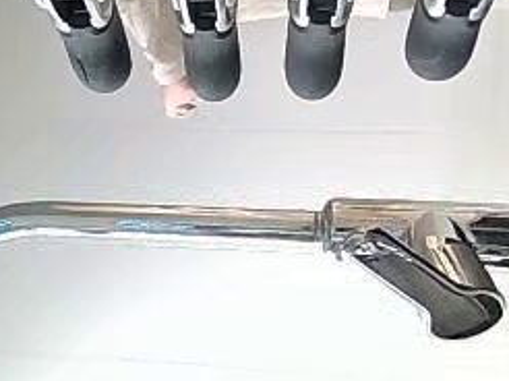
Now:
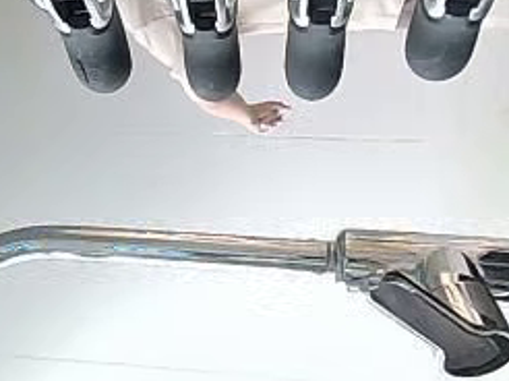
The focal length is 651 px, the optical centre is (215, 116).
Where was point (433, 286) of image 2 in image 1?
[420, 250]
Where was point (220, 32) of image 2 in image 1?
on the gripper
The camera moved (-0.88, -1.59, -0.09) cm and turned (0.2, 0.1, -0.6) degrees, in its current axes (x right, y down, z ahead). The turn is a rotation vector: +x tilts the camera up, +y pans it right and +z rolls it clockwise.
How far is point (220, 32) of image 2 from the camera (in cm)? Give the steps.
Same point in image 1: it moves with the camera, so can't triangulate
Estimated depth ≈ 16.5 cm
